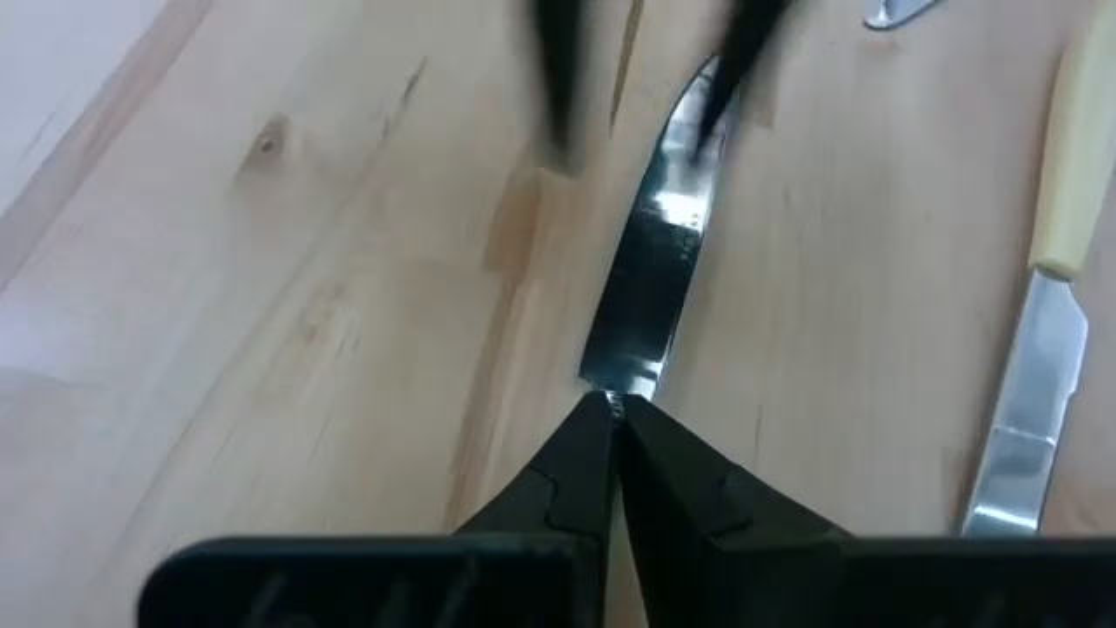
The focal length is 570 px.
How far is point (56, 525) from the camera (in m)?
0.106
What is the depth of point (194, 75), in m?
0.147
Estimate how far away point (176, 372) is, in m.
0.118
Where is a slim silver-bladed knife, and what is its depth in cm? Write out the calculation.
Pixel: (654, 279)
Endpoints: (630, 215), (703, 239)
Size in the image = √((703 - 630)² + (239 - 215)²) = 77 px
Real size ≈ 1.9 cm
Depth = focal length · real size / size in the image = 570 · 1.9 / 77 = 14.1 cm
